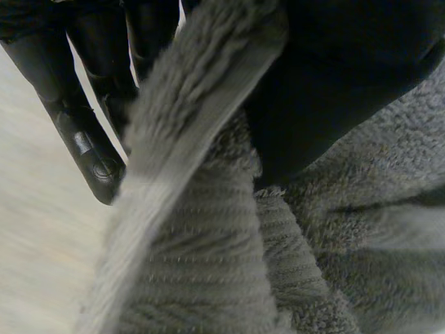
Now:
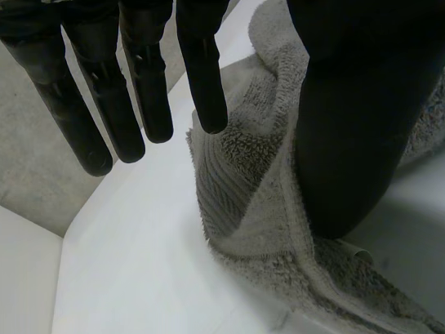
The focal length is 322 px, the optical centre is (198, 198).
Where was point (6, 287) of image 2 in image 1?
out of view
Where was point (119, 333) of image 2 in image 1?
out of view
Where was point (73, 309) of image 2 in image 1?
out of view
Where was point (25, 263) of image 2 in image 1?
out of view
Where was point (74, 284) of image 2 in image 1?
out of view
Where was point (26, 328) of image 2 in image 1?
out of view
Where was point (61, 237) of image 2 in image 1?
out of view
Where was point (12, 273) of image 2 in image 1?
out of view
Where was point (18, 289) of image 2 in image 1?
out of view
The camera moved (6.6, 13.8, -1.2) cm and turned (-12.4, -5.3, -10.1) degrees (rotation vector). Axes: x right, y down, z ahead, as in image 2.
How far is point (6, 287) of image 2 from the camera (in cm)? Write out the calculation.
In image 1: out of view, so can't triangulate
Depth ≈ 43.6 cm
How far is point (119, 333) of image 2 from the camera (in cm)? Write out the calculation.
In image 1: out of view, so can't triangulate
Depth ≈ 27.5 cm
